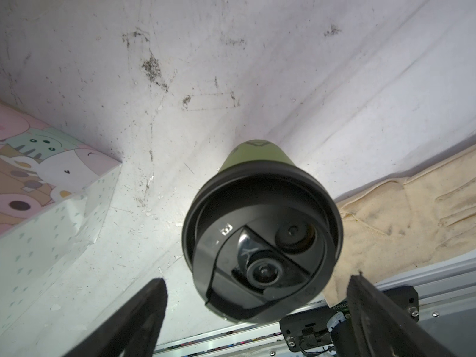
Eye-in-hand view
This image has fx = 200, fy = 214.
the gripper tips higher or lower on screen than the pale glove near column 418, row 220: lower
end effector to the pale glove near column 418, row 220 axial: 11.9 centimeters
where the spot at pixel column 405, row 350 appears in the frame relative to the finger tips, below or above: below
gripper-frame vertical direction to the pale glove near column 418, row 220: down
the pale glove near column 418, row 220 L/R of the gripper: right
